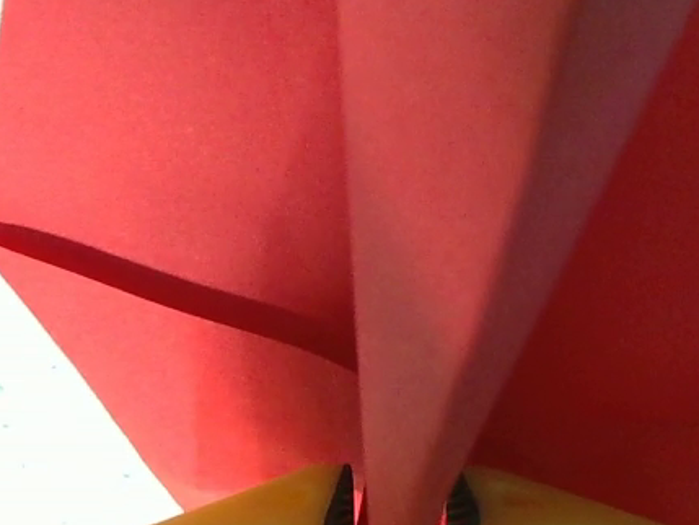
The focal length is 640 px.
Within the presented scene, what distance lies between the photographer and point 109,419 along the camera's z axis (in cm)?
10.2

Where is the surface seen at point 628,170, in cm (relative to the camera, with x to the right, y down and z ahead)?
(3.5, -1.2, 7.8)

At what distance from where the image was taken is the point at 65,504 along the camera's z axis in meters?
0.111

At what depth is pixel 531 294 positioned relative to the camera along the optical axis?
0.274 ft

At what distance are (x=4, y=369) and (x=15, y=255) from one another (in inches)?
0.81

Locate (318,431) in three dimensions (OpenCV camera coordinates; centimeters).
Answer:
(-0.5, 2.6, 9.9)

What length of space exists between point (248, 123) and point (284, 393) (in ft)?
0.133

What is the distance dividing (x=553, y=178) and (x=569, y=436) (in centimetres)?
4.2

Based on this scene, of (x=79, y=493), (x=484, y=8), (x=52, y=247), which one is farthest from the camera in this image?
(x=79, y=493)

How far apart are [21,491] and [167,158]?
66 mm

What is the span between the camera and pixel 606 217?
0.080 metres

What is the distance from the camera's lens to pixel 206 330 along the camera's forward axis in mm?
92

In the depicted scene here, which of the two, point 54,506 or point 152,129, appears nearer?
point 152,129

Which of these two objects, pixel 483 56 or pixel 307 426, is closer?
pixel 483 56

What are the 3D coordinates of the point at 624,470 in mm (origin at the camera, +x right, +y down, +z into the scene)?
(43, 32, 96)

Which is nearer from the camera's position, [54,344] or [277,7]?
[277,7]

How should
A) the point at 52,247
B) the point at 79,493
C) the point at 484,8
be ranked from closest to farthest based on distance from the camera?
the point at 484,8 → the point at 52,247 → the point at 79,493

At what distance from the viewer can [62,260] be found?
0.292ft

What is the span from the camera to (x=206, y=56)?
0.251ft

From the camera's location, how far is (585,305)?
3.37 inches

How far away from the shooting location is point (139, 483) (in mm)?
108

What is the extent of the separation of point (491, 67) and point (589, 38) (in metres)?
0.012
